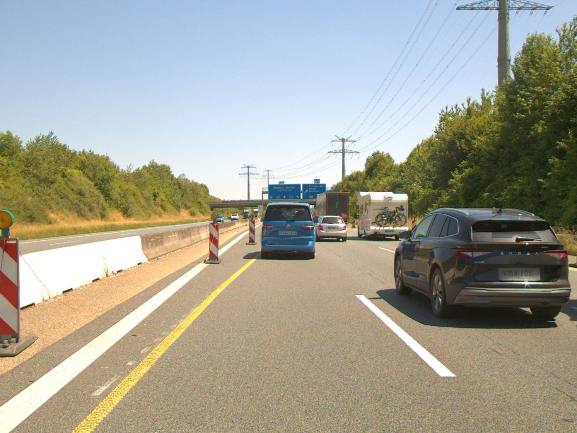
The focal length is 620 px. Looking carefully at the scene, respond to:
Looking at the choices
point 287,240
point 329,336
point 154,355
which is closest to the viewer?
point 154,355

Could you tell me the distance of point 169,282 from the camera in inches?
533

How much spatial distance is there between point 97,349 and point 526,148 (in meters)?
45.8

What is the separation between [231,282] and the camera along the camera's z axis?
13.9 m

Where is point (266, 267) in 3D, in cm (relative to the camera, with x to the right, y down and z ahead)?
(-62, 138, 1772)

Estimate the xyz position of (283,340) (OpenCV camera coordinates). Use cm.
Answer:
(-6, 143, 753)

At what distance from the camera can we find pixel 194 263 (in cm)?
1873

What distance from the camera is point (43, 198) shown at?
250 feet

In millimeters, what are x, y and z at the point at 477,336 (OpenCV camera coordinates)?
(2400, 1441, 7912)

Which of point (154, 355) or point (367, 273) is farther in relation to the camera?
point (367, 273)

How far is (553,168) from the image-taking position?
37.6 m

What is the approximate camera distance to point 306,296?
11.6m

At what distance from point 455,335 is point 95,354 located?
14.2 ft

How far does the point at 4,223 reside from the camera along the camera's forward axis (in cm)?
5714

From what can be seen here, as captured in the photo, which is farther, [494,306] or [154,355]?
[494,306]

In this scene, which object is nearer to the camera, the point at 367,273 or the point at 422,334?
the point at 422,334

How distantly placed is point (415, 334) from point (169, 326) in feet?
10.6

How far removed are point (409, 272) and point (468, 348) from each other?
4.12 m

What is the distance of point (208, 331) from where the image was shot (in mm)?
8079

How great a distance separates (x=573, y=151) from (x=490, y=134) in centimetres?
2384

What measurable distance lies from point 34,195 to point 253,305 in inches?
2836

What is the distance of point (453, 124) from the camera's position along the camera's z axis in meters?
76.1

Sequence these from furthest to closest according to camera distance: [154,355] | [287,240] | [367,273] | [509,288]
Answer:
1. [287,240]
2. [367,273]
3. [509,288]
4. [154,355]
